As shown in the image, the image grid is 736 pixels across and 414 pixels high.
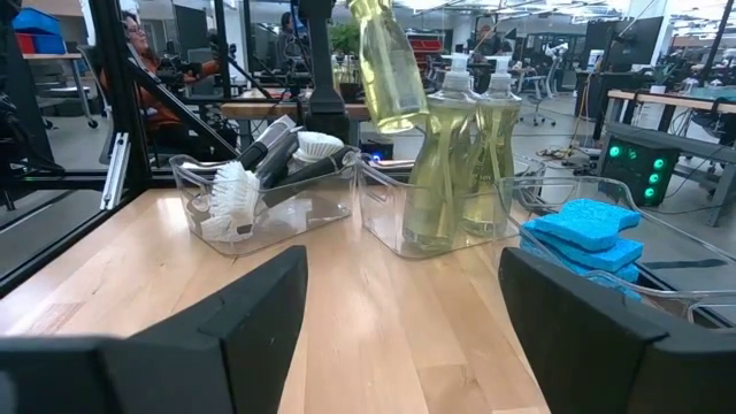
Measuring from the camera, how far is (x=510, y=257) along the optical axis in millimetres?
101

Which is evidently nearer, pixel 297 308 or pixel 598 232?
pixel 297 308

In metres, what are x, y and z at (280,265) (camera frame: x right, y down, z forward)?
(-0.021, 0.014, 0.090)

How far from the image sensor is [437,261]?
505mm

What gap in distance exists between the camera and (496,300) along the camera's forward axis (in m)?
0.427

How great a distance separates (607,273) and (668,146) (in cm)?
303.9

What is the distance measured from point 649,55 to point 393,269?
3.682m

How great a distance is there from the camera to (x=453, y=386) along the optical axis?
31.2cm

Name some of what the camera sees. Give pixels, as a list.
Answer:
- person (132, 40)

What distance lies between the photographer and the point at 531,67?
13.903ft

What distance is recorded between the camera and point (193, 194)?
51.2 cm

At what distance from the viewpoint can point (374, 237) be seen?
1.868 ft

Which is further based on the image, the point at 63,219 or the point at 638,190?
the point at 638,190

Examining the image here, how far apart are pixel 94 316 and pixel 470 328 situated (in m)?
0.389

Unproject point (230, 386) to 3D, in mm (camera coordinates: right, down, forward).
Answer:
(-23, 29, 60)

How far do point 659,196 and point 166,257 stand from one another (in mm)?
3400

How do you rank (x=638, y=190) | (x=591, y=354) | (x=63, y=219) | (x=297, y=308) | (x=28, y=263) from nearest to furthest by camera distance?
1. (x=591, y=354)
2. (x=297, y=308)
3. (x=28, y=263)
4. (x=63, y=219)
5. (x=638, y=190)

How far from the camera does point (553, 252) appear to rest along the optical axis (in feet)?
1.304
